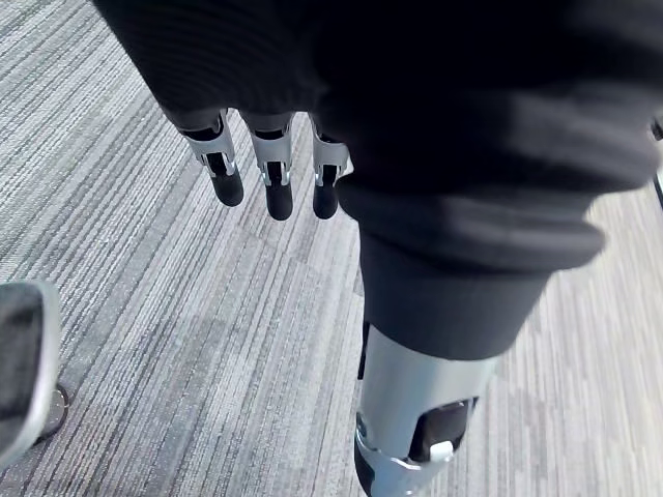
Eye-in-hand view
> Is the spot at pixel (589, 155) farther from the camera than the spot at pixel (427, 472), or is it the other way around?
The spot at pixel (427, 472)
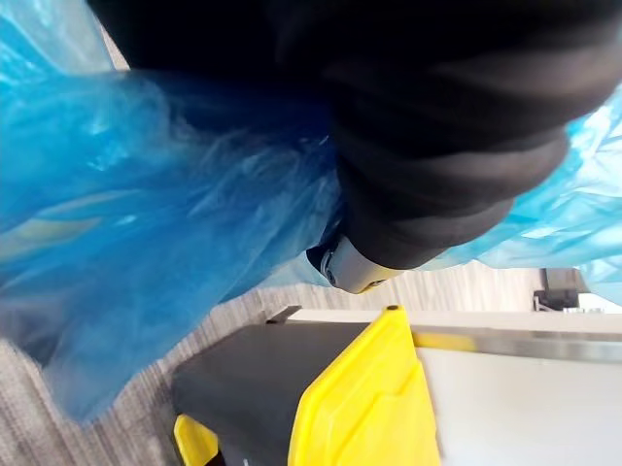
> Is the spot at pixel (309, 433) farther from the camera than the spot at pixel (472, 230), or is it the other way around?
The spot at pixel (309, 433)
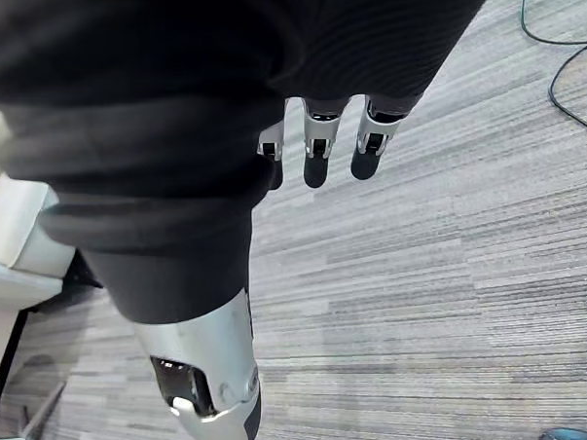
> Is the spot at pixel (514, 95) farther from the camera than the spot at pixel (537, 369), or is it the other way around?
The spot at pixel (514, 95)
